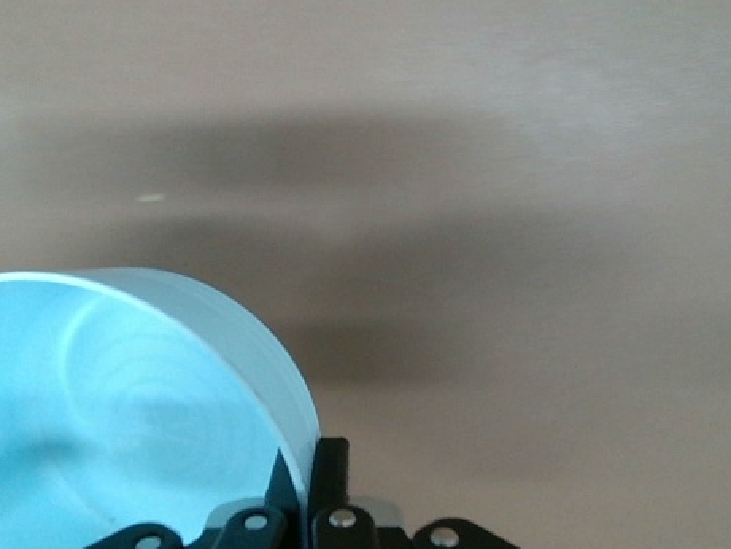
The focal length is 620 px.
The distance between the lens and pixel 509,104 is 9.4 in.
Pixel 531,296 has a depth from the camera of 10.1 in.
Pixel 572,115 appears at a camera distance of 9.4 in.
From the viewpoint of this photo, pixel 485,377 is 10.5 in away.
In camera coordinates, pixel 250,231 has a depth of 10.3 in.
